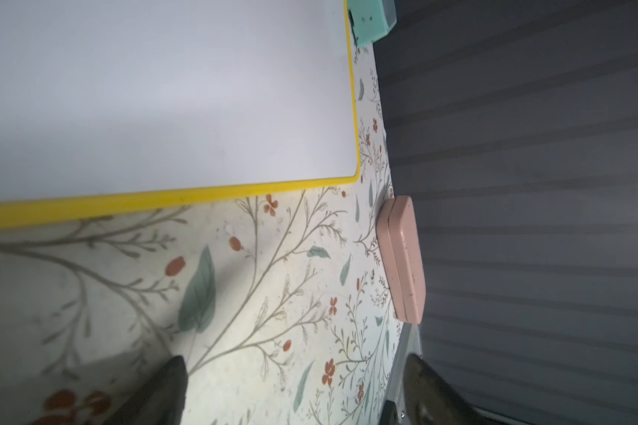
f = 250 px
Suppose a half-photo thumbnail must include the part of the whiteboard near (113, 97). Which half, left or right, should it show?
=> Left
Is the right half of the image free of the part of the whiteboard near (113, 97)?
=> Yes
